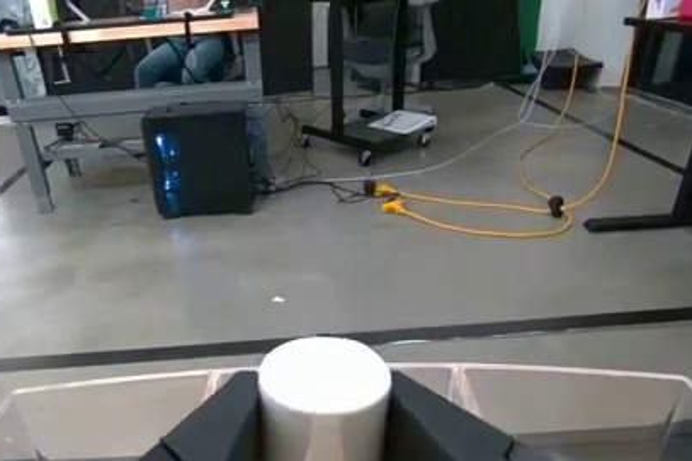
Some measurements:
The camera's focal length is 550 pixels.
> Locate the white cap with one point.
(323, 400)
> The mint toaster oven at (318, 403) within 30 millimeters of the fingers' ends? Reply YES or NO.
Can't see any mint toaster oven.
